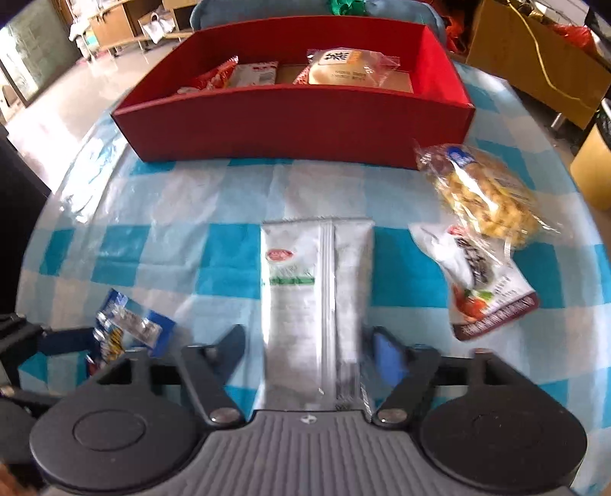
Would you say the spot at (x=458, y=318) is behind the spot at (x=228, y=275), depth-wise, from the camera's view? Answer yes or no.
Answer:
No
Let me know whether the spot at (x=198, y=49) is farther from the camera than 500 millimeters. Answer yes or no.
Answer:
No
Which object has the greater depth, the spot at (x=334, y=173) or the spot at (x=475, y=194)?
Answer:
The spot at (x=334, y=173)
